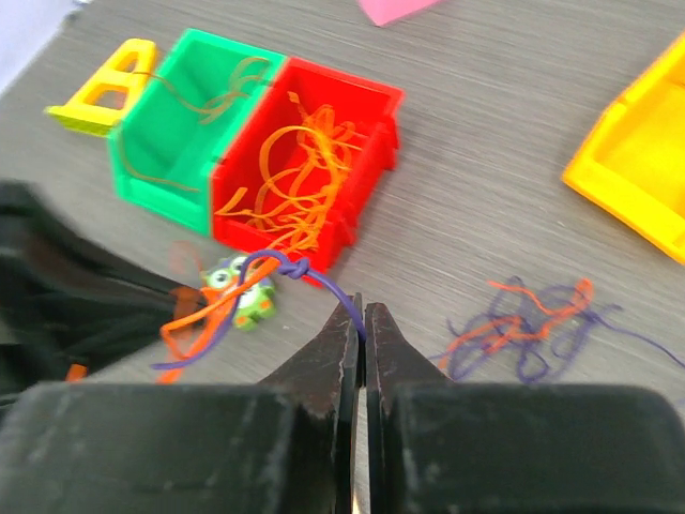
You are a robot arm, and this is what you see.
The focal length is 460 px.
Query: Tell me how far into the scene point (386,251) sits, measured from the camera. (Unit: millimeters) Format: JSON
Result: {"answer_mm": 431}
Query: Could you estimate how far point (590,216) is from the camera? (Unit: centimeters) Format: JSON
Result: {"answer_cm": 40.3}
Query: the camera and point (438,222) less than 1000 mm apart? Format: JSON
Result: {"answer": true}
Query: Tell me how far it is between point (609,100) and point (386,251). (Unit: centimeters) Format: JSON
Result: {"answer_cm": 27.0}
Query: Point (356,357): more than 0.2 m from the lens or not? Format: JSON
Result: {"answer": false}
